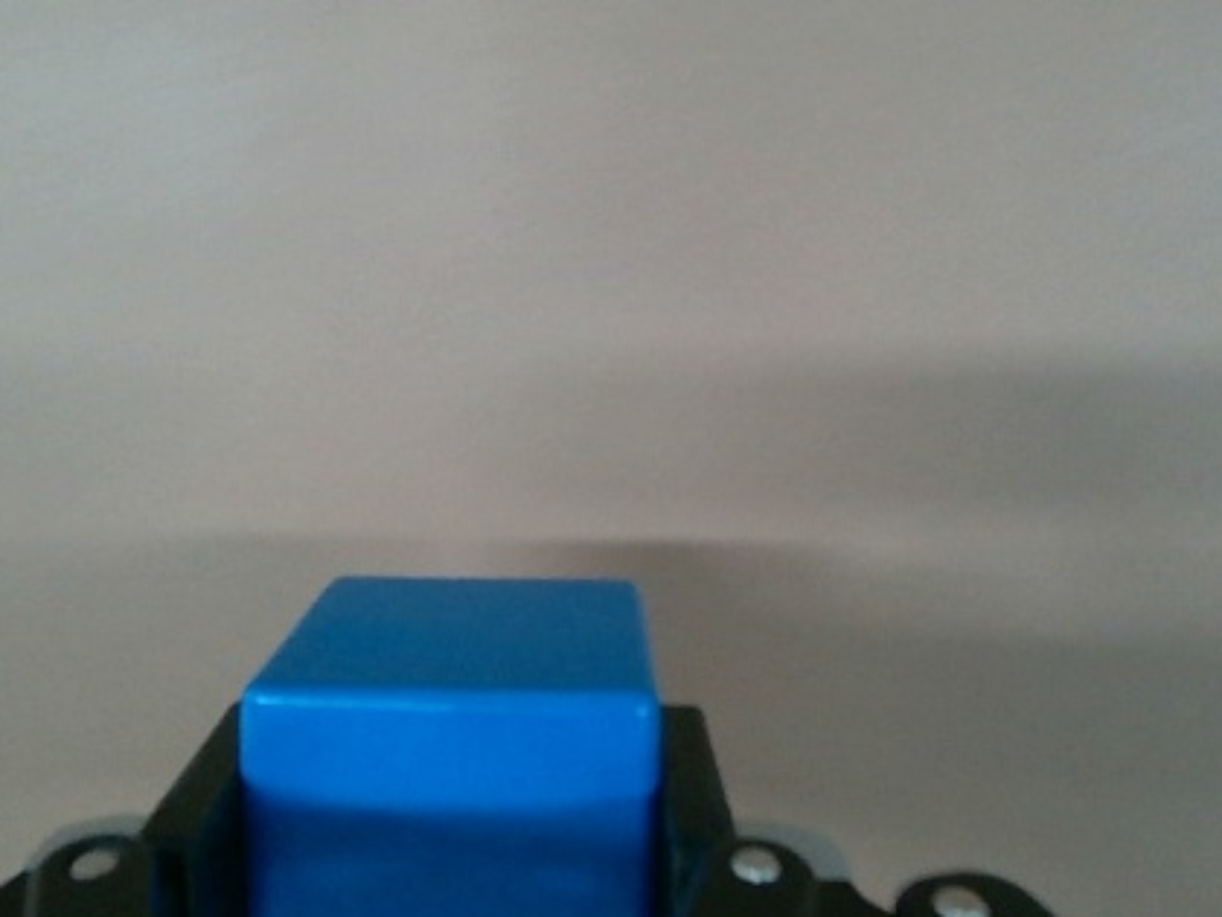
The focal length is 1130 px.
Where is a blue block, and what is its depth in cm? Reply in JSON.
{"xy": [452, 737], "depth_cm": 12.9}
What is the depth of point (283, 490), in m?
0.258
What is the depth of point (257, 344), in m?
0.255
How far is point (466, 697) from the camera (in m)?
0.130
